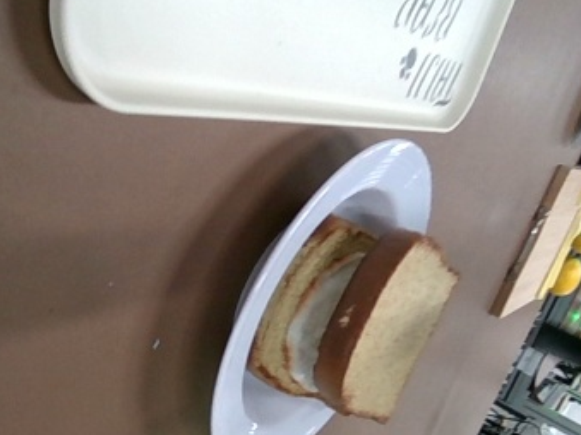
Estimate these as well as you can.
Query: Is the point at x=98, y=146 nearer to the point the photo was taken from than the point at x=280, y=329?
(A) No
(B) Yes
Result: B
